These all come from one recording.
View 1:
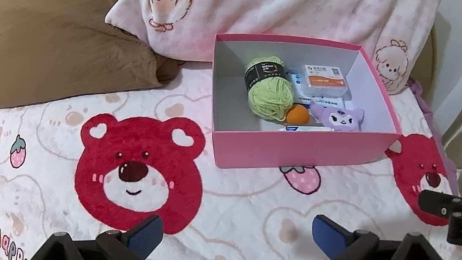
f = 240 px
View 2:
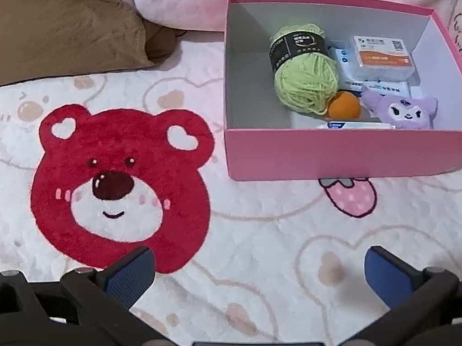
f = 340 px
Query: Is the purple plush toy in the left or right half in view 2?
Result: right
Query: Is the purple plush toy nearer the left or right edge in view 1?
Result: right
